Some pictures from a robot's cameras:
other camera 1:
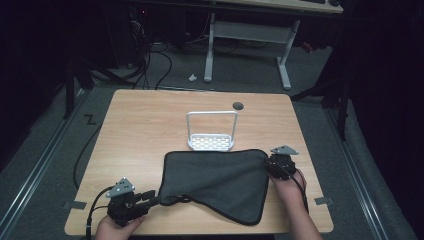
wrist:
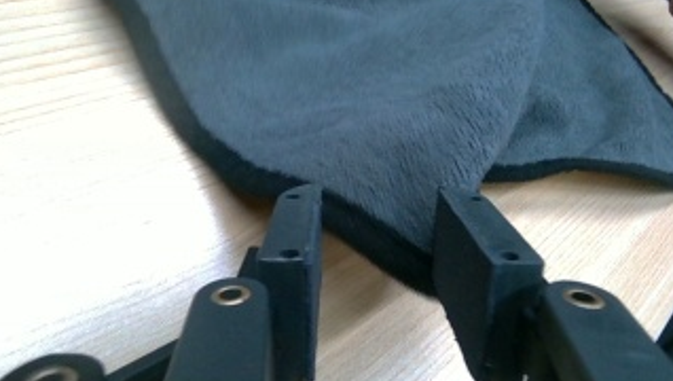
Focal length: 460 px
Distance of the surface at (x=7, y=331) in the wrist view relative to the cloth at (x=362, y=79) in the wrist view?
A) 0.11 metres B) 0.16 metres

B

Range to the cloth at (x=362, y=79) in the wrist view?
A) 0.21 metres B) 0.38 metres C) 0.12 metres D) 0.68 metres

A

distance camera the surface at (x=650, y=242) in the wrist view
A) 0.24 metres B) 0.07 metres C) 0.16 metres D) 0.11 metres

A

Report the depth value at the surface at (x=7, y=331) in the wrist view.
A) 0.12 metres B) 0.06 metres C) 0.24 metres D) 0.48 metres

A

